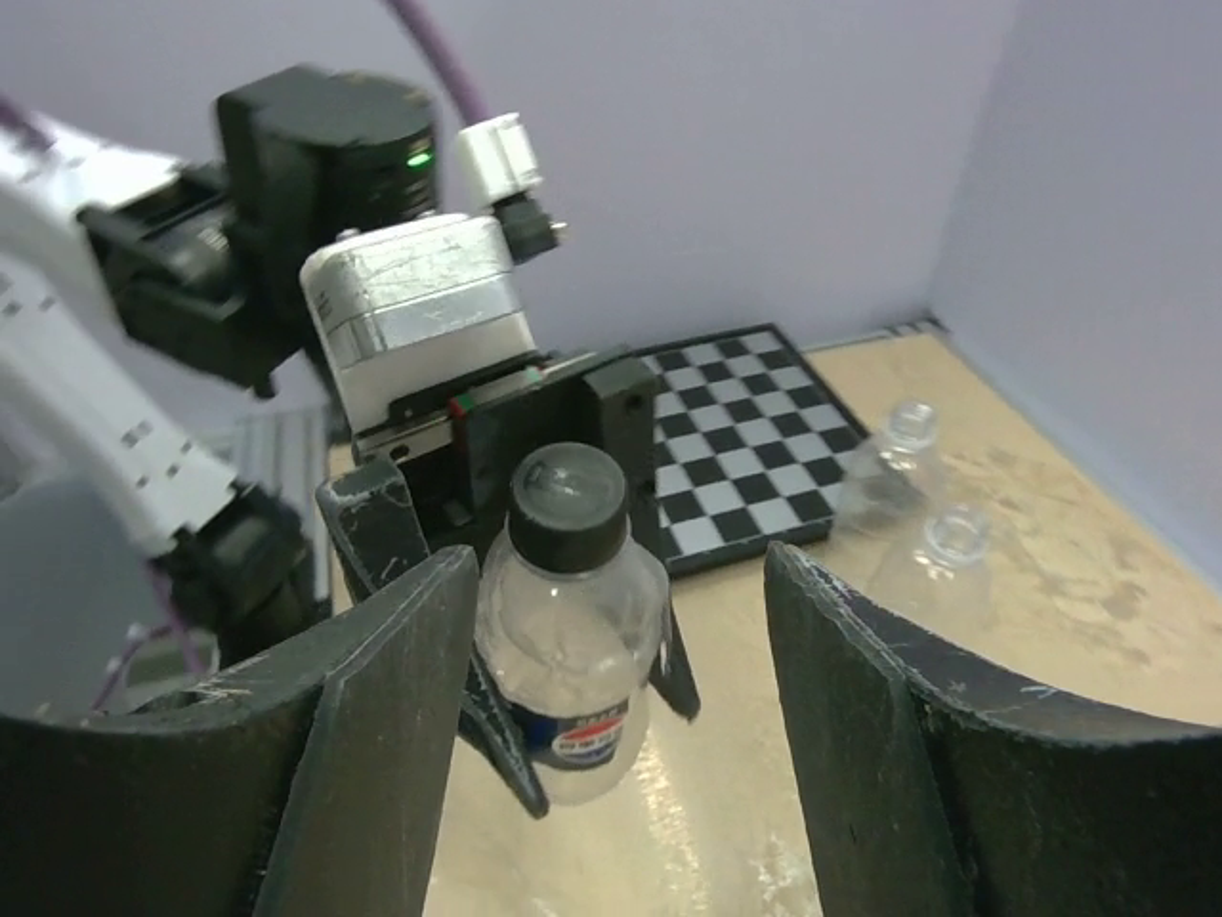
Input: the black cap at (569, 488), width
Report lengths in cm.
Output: 2.9
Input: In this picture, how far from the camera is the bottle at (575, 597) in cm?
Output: 20.0
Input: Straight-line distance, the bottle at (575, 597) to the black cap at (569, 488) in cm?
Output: 3.1
